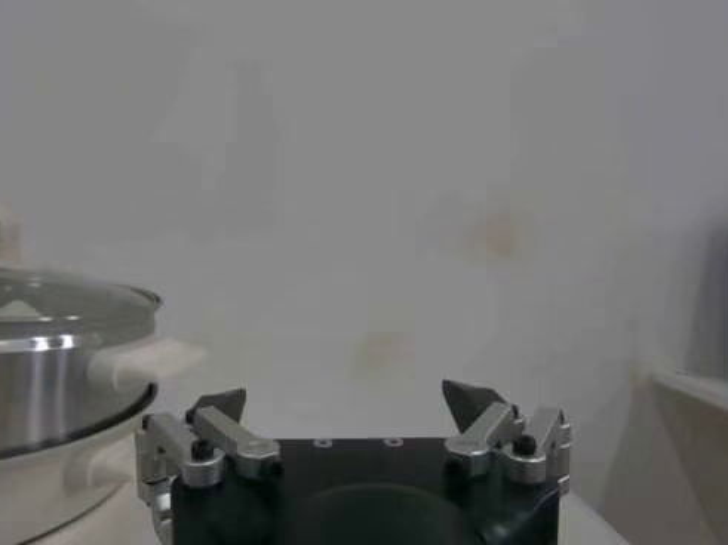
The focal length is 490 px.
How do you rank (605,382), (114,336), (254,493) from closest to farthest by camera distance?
1. (254,493)
2. (114,336)
3. (605,382)

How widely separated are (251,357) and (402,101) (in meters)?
0.406

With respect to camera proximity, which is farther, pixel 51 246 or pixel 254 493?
pixel 51 246

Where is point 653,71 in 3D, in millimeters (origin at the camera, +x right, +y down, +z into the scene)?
(403, -281, 718)

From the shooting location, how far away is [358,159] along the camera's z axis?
0.669 m

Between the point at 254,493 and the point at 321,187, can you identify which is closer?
the point at 254,493

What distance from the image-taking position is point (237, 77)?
0.651 metres

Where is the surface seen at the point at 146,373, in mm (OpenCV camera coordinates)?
(-130, 60, 279)

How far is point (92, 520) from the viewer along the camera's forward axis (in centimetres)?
29.3

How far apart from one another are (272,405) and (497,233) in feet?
1.290

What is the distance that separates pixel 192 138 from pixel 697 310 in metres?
0.763

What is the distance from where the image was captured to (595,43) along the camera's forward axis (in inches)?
27.76

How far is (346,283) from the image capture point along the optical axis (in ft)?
2.207

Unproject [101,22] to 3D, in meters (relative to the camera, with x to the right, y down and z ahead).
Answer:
(-0.360, -0.343, 0.643)

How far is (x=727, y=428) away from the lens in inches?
29.75

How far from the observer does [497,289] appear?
0.700m

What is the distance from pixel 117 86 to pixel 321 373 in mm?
484

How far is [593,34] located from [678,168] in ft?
0.733

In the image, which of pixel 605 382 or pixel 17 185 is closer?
pixel 17 185

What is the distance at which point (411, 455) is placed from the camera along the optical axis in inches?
6.35

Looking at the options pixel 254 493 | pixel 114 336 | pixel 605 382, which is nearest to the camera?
pixel 254 493

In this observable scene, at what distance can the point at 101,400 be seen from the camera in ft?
0.937

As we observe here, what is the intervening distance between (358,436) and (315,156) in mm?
392
